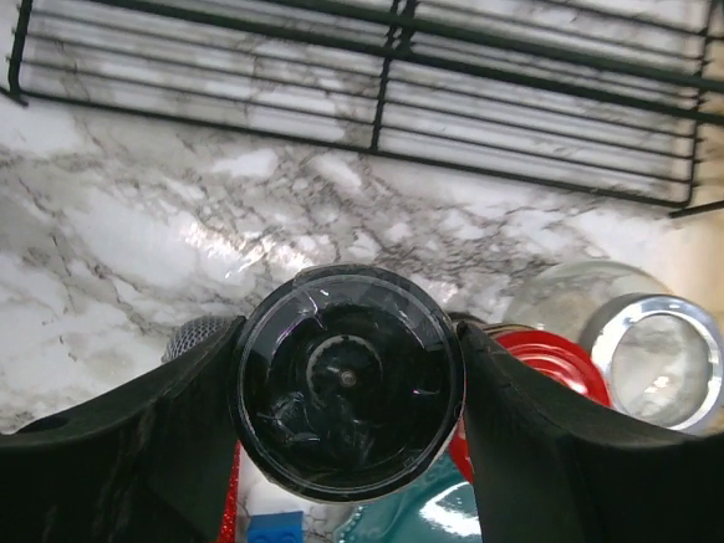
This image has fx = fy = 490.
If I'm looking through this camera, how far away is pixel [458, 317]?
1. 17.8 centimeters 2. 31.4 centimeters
2
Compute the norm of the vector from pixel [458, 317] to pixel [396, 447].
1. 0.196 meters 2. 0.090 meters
1
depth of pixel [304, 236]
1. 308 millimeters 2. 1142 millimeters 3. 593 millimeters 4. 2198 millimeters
1
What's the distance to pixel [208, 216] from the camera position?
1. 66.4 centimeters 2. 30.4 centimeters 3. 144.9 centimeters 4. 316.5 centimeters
2
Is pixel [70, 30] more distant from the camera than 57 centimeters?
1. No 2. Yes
1
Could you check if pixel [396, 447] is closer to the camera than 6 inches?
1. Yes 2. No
1
